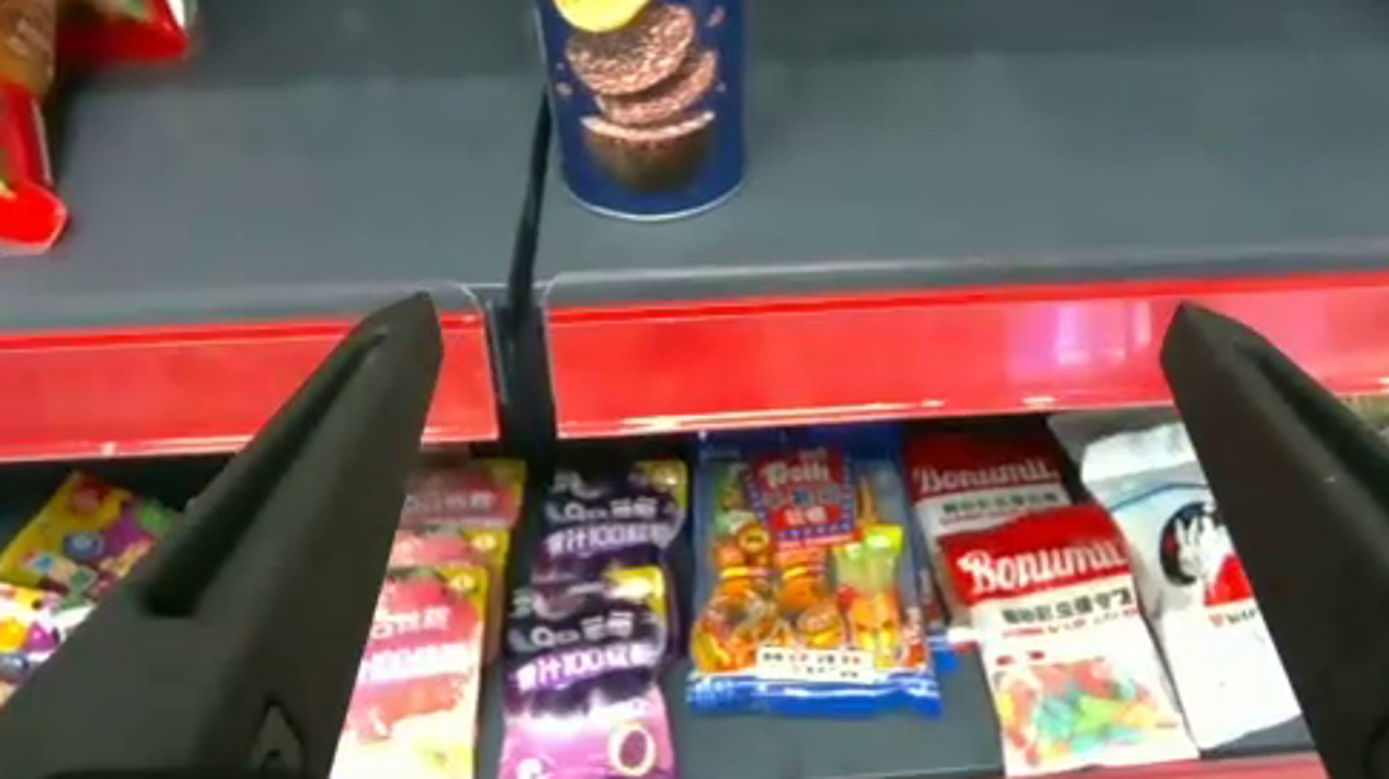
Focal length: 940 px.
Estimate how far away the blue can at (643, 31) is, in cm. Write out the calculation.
True span ~ 5.9 cm
Edge pixels: (539, 31), (743, 31)
Span in pixels = 743 - 539 = 204 px
Depth = focal length * true span / span in pixels = 940 * 5.9 / 204 = 27.2 cm
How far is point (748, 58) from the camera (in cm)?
38.5
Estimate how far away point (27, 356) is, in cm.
28.1
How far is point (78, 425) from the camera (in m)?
0.292
